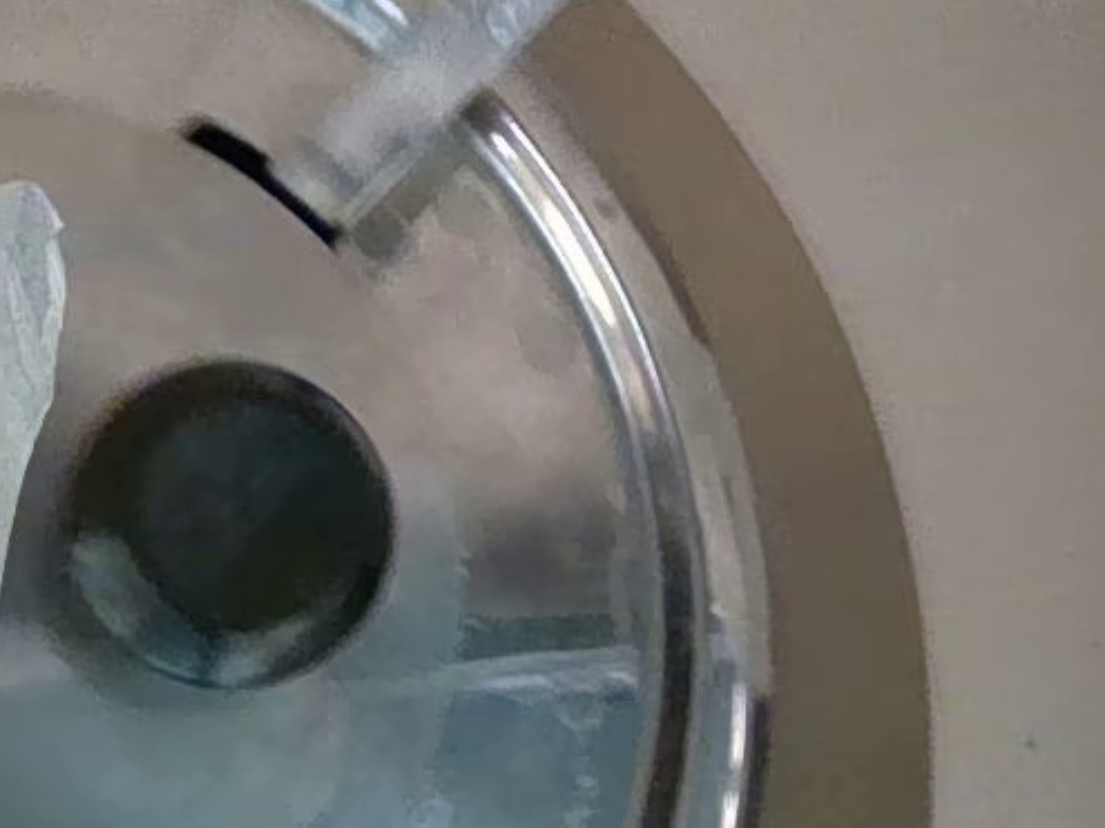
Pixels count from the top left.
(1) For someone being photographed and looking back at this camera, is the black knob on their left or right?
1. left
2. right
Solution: 2.
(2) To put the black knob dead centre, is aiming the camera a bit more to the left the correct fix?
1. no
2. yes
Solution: 2.
